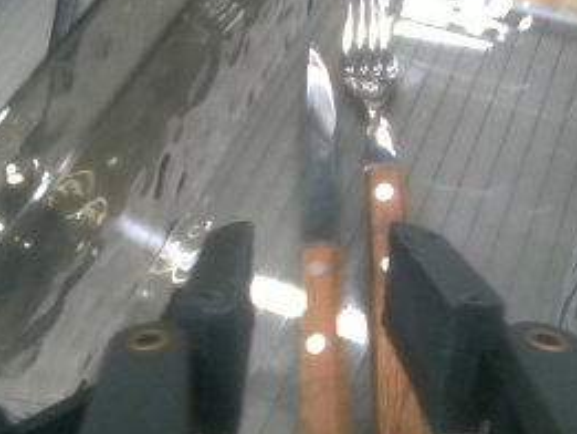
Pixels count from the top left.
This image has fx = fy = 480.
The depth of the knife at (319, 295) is 182 mm.
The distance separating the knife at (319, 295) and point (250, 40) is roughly 109 mm.
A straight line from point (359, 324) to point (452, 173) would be 77 mm long.
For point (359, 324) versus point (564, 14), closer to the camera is point (359, 324).
